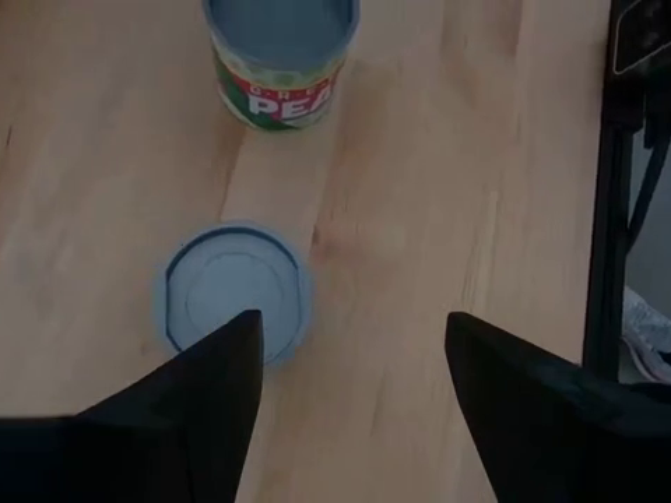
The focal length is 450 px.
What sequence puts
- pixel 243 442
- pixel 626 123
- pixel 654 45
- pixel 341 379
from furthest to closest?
pixel 626 123 → pixel 654 45 → pixel 341 379 → pixel 243 442

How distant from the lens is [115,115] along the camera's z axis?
22.1 centimetres

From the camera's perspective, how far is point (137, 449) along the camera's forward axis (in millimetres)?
44

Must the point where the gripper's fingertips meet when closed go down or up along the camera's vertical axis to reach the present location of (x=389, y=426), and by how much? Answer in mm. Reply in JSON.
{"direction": "down", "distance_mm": 63}

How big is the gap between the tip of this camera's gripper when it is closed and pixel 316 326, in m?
0.11

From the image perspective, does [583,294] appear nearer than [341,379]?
No

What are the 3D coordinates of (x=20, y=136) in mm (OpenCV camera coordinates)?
(-152, -55, 211)

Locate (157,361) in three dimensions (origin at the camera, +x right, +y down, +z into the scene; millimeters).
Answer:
(-81, 50, 202)

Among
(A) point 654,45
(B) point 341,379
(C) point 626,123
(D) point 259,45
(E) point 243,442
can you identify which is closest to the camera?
(E) point 243,442

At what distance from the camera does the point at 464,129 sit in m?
0.25

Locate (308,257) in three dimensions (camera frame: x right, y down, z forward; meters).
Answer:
(-0.014, 0.003, 0.223)

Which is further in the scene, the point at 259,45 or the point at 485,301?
the point at 485,301

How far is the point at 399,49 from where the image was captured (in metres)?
0.26

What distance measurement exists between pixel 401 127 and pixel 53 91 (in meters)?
0.18

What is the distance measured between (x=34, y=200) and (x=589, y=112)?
30.0cm

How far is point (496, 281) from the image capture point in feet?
0.78

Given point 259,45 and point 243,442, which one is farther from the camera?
point 259,45

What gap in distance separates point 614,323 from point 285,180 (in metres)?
0.19

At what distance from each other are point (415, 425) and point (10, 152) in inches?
9.16

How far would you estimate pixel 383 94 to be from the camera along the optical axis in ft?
0.81

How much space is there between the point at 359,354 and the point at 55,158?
0.17 m

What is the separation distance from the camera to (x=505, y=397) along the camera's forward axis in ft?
0.26

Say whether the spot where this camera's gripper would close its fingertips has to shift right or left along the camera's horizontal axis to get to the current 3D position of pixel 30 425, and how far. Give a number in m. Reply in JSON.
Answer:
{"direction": "left", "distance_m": 0.030}

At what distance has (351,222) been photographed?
230 mm

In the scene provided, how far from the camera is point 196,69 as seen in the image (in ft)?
0.76

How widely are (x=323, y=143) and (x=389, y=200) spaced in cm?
4.5

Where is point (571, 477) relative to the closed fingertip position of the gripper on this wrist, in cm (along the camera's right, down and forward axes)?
(2.7, 1.2, -4.6)
